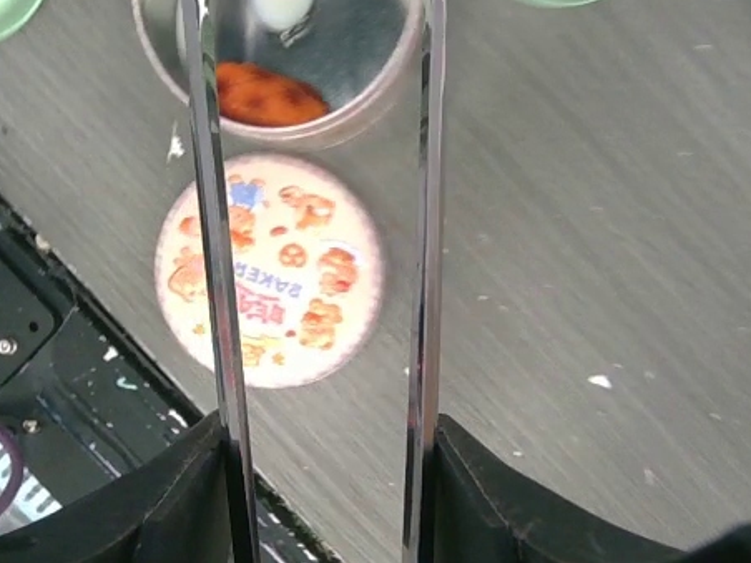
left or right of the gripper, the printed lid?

Left.

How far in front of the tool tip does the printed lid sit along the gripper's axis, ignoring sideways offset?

20.1 centimeters.

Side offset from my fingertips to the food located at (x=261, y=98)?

3.8 centimeters left.

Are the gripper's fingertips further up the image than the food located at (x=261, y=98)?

No.

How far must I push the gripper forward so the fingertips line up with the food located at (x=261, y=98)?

23.1 centimeters.

